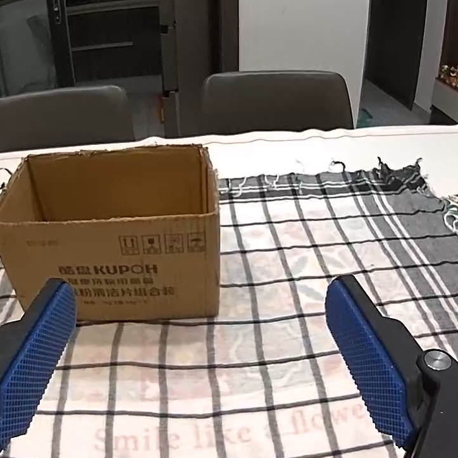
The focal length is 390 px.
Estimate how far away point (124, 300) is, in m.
0.401
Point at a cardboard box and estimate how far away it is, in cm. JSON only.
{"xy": [121, 222], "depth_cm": 34.6}
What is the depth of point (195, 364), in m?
0.375
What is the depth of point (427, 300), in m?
0.418
